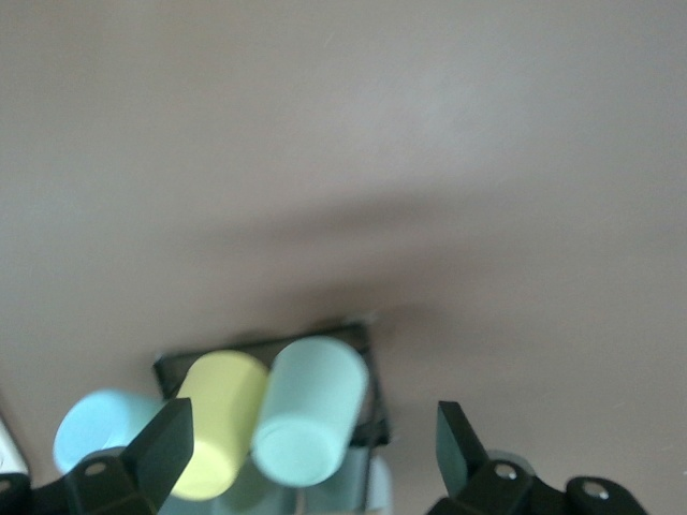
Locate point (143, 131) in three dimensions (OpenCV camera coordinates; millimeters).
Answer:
(-190, -120, 387)

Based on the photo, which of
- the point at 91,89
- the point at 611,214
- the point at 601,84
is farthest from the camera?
the point at 91,89

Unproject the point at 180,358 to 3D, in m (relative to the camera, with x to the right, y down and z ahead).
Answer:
(-0.174, 0.105, 0.435)

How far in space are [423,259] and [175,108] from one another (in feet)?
0.88

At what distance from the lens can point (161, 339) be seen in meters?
0.43

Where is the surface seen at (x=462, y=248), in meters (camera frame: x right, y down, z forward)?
(0.106, -0.010, 0.380)

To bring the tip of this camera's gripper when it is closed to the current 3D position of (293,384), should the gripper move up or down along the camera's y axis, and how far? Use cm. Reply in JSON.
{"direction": "down", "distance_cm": 2.5}

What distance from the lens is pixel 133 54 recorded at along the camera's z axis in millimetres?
372

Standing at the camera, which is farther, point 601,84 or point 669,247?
point 669,247

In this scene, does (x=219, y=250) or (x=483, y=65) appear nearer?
(x=483, y=65)

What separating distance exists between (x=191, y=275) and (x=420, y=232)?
228 mm

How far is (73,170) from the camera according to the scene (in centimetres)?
40.3

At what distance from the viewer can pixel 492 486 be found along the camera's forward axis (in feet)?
0.33

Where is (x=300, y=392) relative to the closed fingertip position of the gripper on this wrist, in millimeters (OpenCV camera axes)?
(-20, 28, 110)

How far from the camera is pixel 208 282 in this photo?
0.41 m

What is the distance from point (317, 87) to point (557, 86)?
202 millimetres

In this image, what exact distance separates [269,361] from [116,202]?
219 millimetres

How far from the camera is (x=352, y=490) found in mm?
343

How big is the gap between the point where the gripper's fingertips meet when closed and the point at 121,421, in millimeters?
193

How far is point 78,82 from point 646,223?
528 mm

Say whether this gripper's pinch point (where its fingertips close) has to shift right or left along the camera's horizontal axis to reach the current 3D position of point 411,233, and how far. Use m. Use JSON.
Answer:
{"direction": "right", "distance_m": 0.071}

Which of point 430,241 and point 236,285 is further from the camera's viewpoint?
point 236,285

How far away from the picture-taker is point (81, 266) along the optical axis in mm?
426

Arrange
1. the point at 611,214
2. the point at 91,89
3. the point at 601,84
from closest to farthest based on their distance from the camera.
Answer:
the point at 601,84 → the point at 611,214 → the point at 91,89

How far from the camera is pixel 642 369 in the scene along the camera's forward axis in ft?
1.27

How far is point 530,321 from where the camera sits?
0.39 metres

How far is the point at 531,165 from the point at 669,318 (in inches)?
7.49
